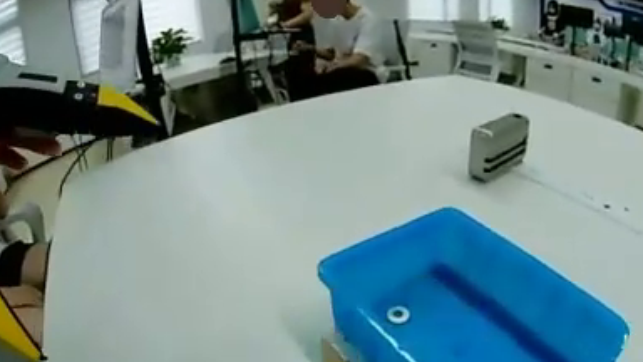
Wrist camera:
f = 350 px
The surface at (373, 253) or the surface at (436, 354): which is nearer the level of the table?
It's the surface at (436, 354).
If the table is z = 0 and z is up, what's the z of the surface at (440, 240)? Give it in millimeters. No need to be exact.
Its height is 30 mm.
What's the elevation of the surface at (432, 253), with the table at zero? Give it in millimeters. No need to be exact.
It's 21 mm up.
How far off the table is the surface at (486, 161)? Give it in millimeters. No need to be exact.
Its height is 30 mm.
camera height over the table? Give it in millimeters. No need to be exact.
It's 192 mm up.
